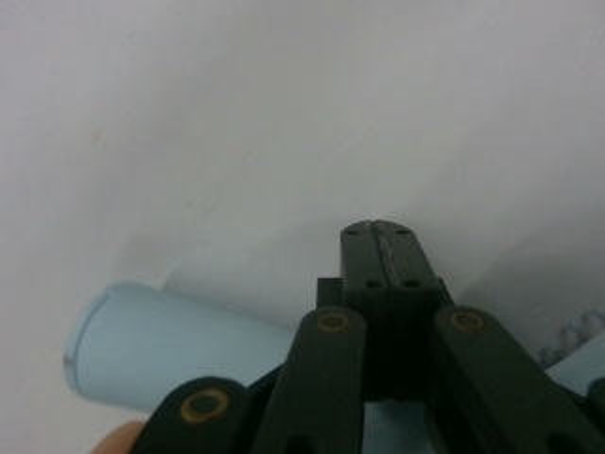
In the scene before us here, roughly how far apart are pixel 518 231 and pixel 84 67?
6.06 inches

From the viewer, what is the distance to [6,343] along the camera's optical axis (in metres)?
0.160

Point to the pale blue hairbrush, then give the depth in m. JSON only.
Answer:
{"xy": [176, 345], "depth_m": 0.112}

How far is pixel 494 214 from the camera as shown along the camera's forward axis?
11.6 centimetres

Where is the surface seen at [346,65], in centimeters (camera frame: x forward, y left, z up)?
(12.6, -1.4, 5.0)

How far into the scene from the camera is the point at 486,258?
0.117 m

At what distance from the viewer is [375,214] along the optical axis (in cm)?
12.5

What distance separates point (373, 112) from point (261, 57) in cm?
4.0

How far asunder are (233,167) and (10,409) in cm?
12.3

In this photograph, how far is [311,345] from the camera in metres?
0.066

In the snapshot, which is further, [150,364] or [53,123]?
[53,123]

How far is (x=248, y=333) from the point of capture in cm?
11.4

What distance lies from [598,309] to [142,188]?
14.2cm

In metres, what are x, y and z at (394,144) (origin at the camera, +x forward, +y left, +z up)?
(0.123, -0.028, 0.025)

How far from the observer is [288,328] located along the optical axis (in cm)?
12.9

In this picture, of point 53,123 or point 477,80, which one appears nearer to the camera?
point 477,80

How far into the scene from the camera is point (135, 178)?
0.477 ft
